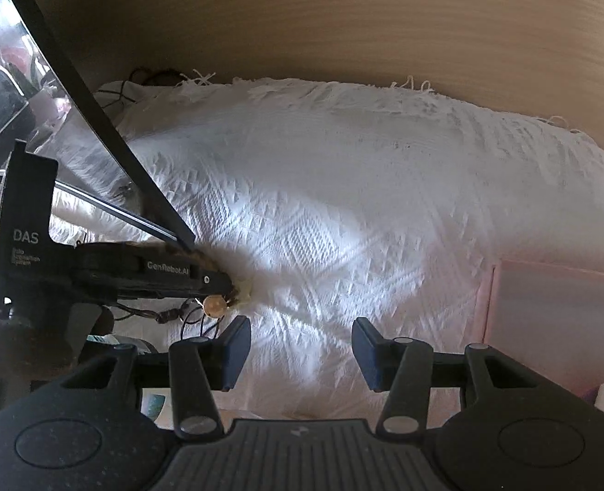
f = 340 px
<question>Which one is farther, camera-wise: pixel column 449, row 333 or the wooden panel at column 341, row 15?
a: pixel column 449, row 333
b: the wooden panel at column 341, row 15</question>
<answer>a: pixel column 449, row 333</answer>
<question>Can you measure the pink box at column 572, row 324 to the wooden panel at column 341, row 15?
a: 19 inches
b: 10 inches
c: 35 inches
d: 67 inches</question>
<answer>b: 10 inches</answer>
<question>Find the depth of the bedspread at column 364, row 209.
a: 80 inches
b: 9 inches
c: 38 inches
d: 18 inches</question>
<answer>b: 9 inches</answer>
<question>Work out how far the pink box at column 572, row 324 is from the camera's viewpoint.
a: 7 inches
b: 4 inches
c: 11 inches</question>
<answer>a: 7 inches</answer>
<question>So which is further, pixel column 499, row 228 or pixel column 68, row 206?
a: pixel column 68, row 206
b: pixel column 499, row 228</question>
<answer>a: pixel column 68, row 206</answer>
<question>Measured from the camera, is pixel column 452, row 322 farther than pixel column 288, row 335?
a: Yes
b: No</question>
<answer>b: No</answer>
